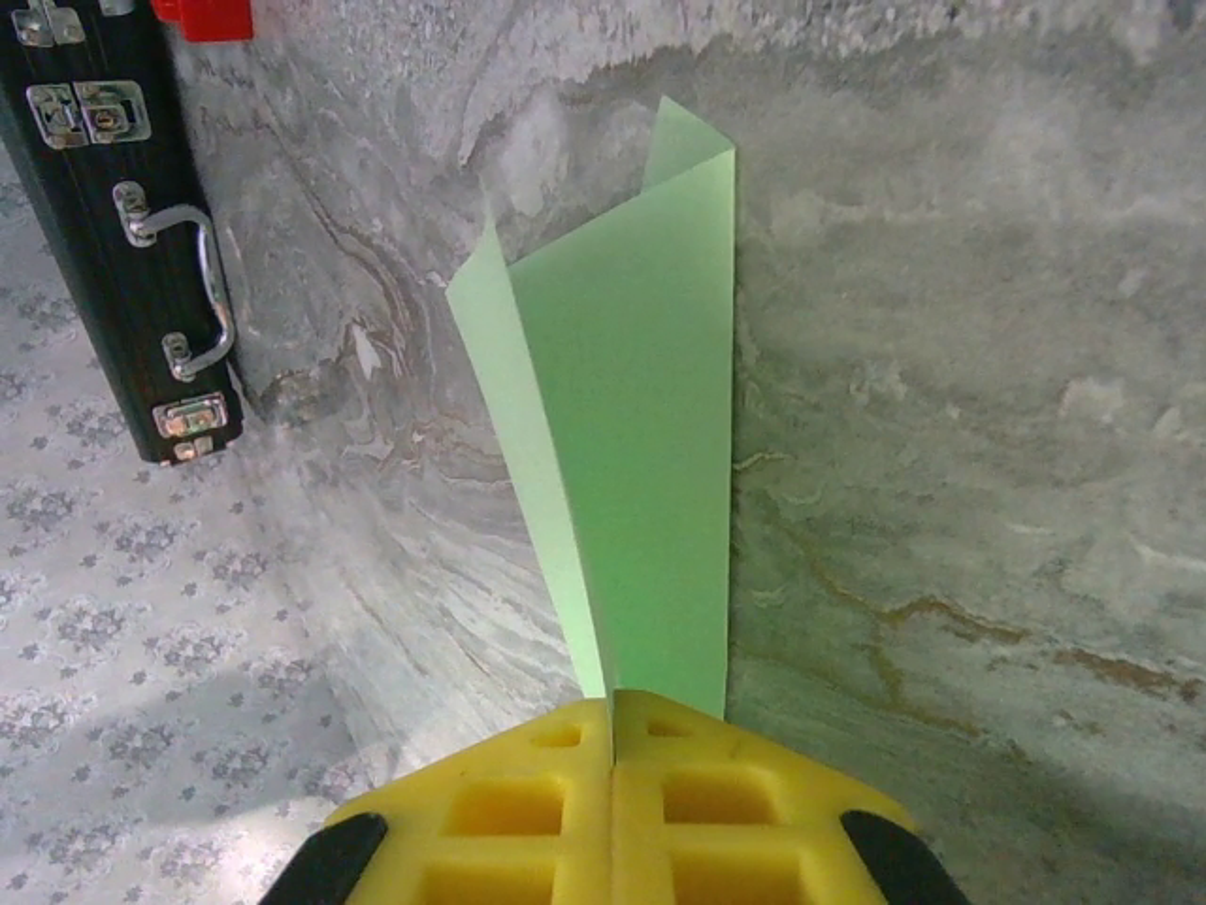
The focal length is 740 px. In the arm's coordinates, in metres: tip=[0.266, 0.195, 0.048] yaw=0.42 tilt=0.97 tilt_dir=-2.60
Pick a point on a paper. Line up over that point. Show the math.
Paper: at (651, 415)
Going straight down, the gripper lands at: (798, 621)
Error right in the picture ≈ -0.028 m
Error up in the picture ≈ 0.025 m
Picture right, in the arm's axes = (cos(yaw), sin(yaw)) = (cos(0.42), sin(0.42)) = (0.913, 0.408)
Picture up, in the arm's axes = (-sin(yaw), cos(yaw)) = (-0.408, 0.913)
Move = error right · picture right + error up · picture up = -0.028 · (0.913, 0.408) + 0.025 · (-0.408, 0.913) = (-0.036, 0.011) m
New position = tip + move = (0.266, 0.195) + (-0.036, 0.011) = (0.230, 0.206) m
Distance to move = √((-0.036)² + 0.011²) = 0.038 m
Lined up before moving (within 0.02 m)? 0.038 ≥ 0.02, so no
